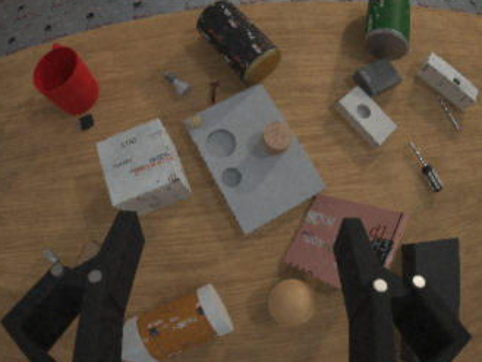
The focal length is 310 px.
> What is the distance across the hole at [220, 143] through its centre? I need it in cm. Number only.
4.0
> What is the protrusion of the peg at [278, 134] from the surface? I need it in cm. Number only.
2.8
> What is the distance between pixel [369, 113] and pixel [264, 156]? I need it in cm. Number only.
16.6
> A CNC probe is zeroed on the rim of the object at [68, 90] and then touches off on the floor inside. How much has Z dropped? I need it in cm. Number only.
7.8
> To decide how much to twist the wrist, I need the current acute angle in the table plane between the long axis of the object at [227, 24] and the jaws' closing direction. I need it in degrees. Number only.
51
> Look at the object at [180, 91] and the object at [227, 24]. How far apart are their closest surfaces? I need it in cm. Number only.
5.9
